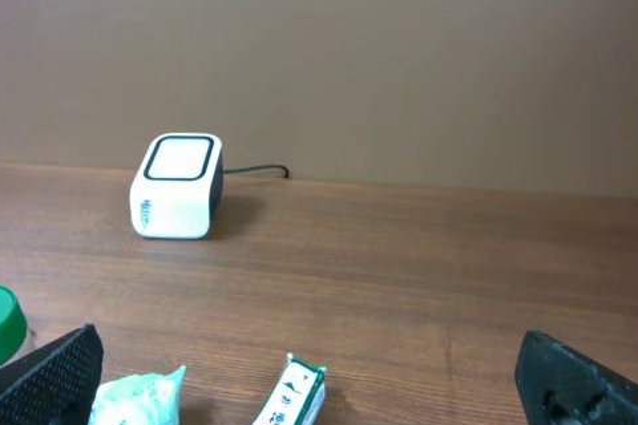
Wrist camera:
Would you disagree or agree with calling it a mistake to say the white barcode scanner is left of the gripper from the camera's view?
Disagree
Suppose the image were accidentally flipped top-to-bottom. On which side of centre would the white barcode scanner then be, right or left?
Left
